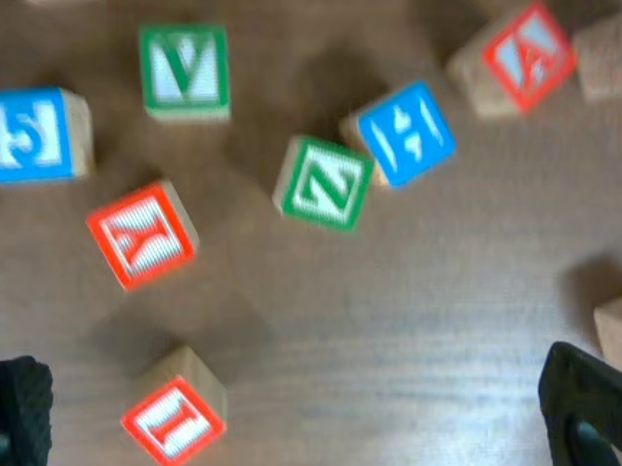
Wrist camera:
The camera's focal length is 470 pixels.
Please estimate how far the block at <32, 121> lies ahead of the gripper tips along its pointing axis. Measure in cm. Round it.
~9 cm

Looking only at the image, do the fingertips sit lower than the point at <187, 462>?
no

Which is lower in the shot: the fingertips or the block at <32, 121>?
the fingertips

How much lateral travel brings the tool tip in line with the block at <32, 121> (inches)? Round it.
left 3 in

